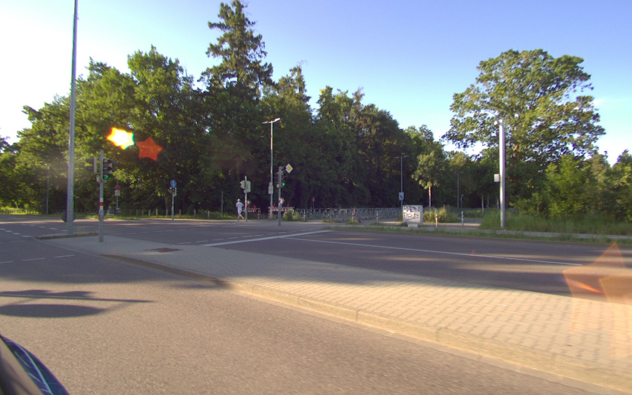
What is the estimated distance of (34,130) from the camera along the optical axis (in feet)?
215

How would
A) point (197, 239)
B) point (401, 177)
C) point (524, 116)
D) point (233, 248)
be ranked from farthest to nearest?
point (401, 177) → point (524, 116) → point (197, 239) → point (233, 248)

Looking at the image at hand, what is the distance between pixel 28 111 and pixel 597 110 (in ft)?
302

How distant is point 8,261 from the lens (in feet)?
30.1

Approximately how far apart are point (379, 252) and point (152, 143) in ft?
109

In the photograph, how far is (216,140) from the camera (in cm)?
3553

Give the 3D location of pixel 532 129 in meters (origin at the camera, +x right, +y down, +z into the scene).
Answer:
(28.86, -8.76, 46.53)

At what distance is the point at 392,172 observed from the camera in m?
74.5

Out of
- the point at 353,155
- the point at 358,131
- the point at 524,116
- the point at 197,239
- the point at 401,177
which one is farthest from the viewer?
the point at 401,177

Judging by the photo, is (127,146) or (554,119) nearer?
(127,146)

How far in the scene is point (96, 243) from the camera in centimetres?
1325

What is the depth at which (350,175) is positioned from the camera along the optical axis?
59.0 metres

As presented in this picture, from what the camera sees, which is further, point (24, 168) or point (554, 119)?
point (24, 168)

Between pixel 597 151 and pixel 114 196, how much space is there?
218ft

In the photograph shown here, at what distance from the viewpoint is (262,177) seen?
1619 inches

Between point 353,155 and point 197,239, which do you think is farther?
point 353,155

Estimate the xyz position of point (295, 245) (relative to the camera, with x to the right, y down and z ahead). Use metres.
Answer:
(-0.70, 1.60, 11.93)

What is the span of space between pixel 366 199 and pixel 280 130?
71.5 feet

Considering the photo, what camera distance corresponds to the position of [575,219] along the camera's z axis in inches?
680

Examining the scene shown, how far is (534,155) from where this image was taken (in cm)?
5183

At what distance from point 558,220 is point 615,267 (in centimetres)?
1203

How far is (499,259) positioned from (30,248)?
1538 cm

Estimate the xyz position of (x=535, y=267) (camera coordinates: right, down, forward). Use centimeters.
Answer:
(473, 147, 753)
